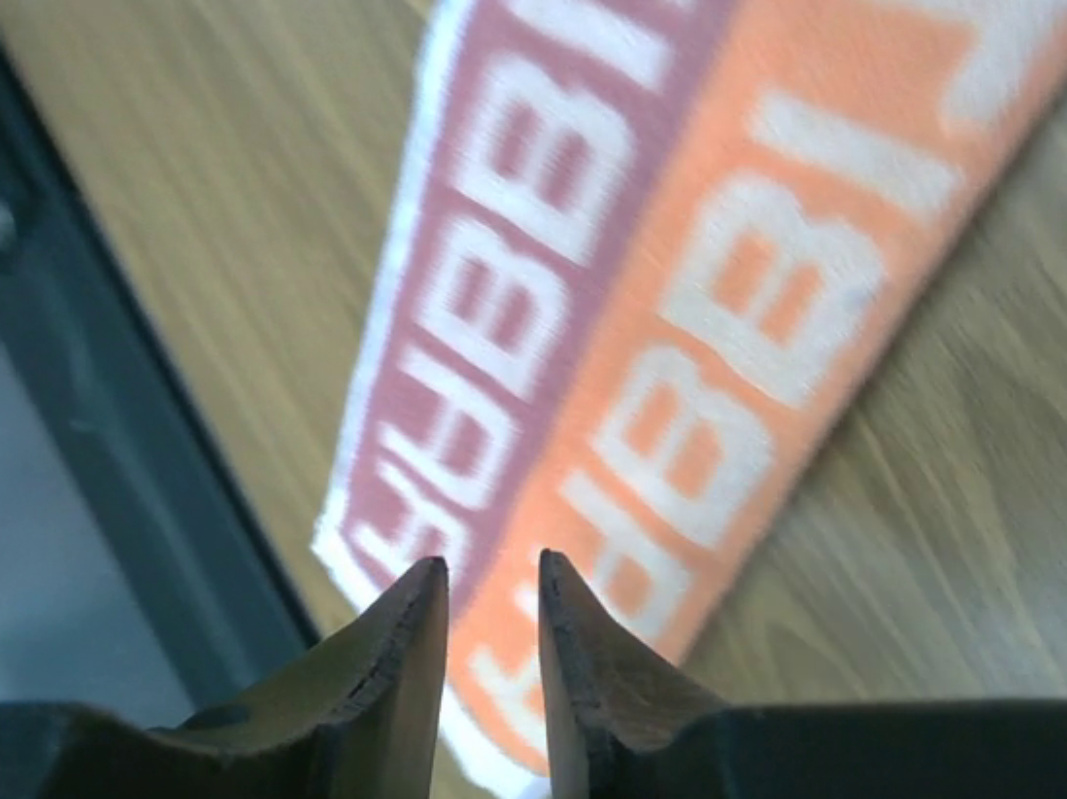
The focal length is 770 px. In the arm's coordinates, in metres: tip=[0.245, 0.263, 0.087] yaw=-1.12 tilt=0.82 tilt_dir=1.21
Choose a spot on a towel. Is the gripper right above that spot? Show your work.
Towel: pixel (677, 212)
Going straight down, the gripper lands at: (630, 491)
Gap right in the image: about 0.012 m
Gap up in the image: about 0.066 m
Image right, in the arm's axes = (cos(yaw), sin(yaw)) = (cos(-1.12), sin(-1.12)) = (0.436, -0.900)
Image up, in the arm's axes = (-sin(yaw), cos(yaw)) = (0.900, 0.436)
Move = gap right * image right + gap up * image up = 0.012 * (0.436, -0.900) + 0.066 * (0.900, 0.436) = (0.065, 0.018) m
New position = tip + move = (0.245, 0.263) + (0.065, 0.018) = (0.310, 0.281) m
Length of the move = sqrt(0.065^2 + 0.018^2) = 0.067 m
Lined up (within 0.02 m)? 0.067 >= 0.02, so no
